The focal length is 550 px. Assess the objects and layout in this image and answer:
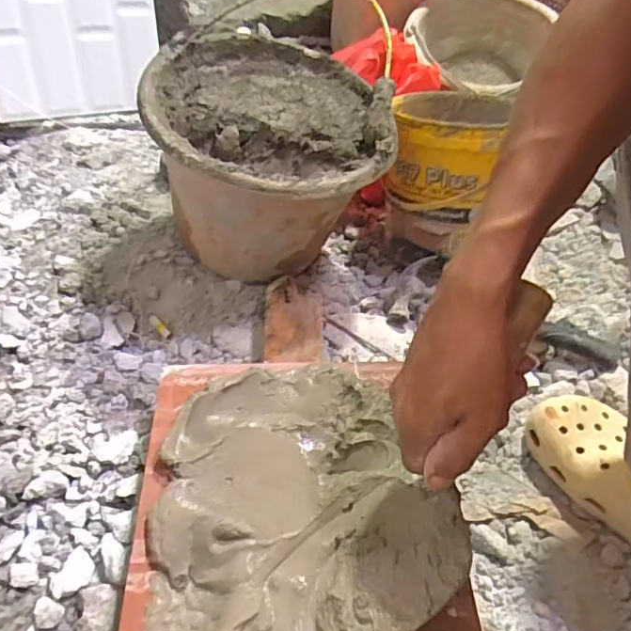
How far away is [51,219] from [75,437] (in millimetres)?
342

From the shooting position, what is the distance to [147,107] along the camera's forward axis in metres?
0.52

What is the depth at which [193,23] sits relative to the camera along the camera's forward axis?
3.451 feet

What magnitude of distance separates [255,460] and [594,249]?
1.932 feet

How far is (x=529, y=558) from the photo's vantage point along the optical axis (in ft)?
1.66

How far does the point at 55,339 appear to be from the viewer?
614 millimetres

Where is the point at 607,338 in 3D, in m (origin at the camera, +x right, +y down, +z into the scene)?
(0.352, 0.027, 0.661)

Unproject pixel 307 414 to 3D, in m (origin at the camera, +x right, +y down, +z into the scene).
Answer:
(-0.007, 0.086, 0.483)

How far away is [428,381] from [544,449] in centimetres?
26.0

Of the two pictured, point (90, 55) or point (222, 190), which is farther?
point (90, 55)

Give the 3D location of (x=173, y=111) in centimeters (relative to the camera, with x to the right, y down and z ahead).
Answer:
(-14.9, -21.4, 57.2)

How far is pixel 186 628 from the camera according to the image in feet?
1.26

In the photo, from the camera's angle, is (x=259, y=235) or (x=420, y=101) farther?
(x=420, y=101)

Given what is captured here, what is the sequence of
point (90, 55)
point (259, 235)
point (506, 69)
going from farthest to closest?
1. point (506, 69)
2. point (90, 55)
3. point (259, 235)

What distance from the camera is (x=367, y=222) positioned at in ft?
2.76

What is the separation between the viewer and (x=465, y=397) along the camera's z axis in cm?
33.7

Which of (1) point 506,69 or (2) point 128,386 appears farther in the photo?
(1) point 506,69

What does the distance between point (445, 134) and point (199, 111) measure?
27.2 cm

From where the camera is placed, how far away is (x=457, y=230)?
0.66m

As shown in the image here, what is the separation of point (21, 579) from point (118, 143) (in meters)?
0.60

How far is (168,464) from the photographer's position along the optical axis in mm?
450

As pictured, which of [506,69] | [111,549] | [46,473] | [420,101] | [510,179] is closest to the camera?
[510,179]

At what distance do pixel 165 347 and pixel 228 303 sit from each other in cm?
8.8
